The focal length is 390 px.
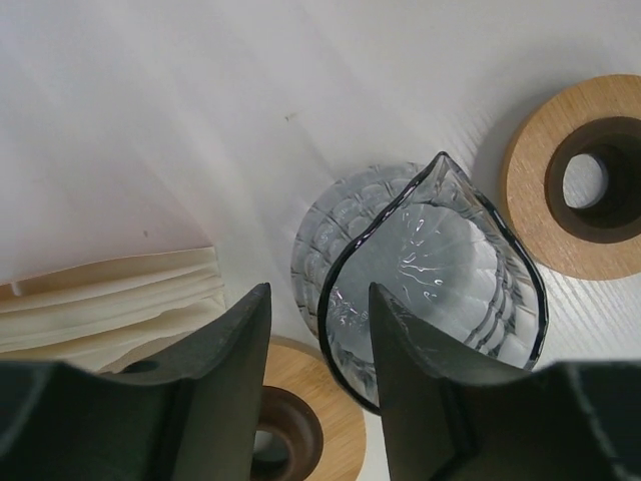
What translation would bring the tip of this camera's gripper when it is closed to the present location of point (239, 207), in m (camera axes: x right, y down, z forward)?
(-0.044, -0.037, 0.066)

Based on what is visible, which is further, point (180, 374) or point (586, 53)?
point (586, 53)

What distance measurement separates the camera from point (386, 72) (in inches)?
7.99

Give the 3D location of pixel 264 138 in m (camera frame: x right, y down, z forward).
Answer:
(-0.032, -0.056, 0.210)

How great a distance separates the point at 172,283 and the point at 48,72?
13.3 cm

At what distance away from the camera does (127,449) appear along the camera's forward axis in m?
0.04

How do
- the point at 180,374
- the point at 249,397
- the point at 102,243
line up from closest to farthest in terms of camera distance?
1. the point at 180,374
2. the point at 249,397
3. the point at 102,243

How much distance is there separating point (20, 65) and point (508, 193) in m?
0.26

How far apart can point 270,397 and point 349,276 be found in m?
0.08

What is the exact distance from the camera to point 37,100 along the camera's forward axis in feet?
0.69

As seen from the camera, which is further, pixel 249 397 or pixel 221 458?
pixel 249 397

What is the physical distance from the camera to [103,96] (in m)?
0.21

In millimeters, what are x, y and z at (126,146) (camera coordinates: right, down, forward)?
(-108, -53, 212)

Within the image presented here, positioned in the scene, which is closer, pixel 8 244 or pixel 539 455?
pixel 539 455

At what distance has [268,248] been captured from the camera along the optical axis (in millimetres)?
219

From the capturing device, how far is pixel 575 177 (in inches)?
8.22

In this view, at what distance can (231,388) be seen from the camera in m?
0.08

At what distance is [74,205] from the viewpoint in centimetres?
21.8

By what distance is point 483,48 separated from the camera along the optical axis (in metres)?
0.20

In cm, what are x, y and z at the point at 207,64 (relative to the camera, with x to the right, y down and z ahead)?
(-6.1, -9.4, 20.4)

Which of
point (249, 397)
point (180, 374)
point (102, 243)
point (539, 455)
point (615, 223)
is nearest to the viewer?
point (539, 455)

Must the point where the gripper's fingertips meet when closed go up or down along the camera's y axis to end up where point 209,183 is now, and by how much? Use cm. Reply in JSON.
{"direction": "up", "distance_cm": 5.0}

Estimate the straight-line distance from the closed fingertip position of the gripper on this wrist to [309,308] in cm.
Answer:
6.7

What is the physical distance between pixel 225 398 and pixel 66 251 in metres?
0.20

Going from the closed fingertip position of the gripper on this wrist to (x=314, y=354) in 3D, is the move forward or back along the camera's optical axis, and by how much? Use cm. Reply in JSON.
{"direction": "forward", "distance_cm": 7.3}

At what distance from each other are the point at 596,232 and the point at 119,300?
0.23 meters

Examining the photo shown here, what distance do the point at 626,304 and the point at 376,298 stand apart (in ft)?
0.58
